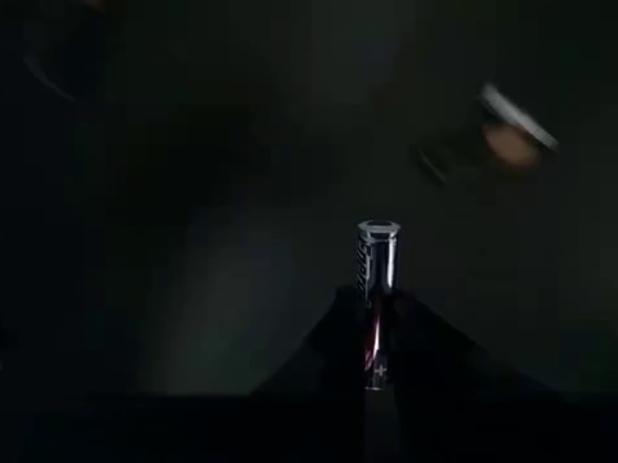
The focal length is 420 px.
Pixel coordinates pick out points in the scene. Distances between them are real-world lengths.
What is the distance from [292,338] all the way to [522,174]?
0.15m

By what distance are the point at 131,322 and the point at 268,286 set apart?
0.215ft

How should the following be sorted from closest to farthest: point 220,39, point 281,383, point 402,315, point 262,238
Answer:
point 281,383, point 402,315, point 220,39, point 262,238

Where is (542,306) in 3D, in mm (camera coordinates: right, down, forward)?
(143, 46, 245)

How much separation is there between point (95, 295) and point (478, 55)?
0.693ft

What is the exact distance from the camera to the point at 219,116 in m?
0.18

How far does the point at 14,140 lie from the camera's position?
172 millimetres

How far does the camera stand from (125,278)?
194mm

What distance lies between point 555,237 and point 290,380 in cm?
22.7

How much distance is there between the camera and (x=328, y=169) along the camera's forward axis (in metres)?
0.20

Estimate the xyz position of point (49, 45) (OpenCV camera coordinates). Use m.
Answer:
(-0.099, -0.071, 0.165)

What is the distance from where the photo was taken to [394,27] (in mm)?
186

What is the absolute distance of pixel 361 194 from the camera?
0.670ft

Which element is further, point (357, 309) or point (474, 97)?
point (474, 97)

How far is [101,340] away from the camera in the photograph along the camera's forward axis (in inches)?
7.88

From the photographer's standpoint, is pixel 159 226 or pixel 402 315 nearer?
pixel 402 315

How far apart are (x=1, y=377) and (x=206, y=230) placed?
11.4cm

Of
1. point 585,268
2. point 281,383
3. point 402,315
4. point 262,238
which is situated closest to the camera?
point 281,383

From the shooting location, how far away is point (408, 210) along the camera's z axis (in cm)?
21.1

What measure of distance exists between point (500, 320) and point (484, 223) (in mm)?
64

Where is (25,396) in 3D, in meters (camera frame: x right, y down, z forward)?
(-0.132, 0.077, 0.201)

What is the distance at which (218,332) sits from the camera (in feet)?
0.69
